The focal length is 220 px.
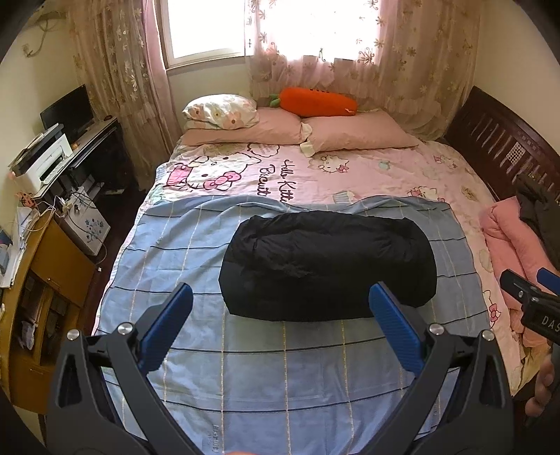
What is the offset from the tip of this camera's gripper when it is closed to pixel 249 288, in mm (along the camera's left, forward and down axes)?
(69, 336, 112)

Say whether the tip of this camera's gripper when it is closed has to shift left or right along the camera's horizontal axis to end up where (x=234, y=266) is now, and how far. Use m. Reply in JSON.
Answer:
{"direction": "left", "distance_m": 0.107}

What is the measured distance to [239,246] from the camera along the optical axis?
1.674 feet

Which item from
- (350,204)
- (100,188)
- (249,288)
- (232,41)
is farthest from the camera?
(100,188)

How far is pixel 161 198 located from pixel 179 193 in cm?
8.7

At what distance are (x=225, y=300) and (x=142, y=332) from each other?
43.0 cm

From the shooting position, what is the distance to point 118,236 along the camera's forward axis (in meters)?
1.241

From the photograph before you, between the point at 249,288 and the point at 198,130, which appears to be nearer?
the point at 249,288

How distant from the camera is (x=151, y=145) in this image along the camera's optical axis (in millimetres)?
1318

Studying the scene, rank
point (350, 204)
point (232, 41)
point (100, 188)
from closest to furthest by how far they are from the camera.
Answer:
1. point (350, 204)
2. point (232, 41)
3. point (100, 188)

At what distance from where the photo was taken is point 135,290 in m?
0.539

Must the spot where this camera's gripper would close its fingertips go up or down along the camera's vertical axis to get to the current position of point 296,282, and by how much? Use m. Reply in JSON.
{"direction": "down", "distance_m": 0.097}

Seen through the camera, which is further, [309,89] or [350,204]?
[309,89]

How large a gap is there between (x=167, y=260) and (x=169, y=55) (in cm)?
136.9

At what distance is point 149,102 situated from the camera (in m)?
1.070

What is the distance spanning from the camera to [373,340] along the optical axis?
0.463 meters

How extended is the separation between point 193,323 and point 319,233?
0.406 m

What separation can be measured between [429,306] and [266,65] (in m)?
1.391

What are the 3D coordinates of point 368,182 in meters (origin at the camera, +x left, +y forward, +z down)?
(-0.385, 0.867, -0.176)

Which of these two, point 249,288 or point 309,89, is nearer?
point 249,288

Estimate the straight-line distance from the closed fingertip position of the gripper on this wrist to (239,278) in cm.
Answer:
36.9

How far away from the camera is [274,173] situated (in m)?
0.900

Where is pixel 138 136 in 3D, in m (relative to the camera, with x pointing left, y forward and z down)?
(1.039, 1.239, -0.633)

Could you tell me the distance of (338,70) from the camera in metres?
1.031

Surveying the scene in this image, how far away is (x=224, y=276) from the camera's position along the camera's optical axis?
1.600 feet

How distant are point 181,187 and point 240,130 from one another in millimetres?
429

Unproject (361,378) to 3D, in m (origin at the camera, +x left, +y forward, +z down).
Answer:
(-0.202, 0.401, 0.385)
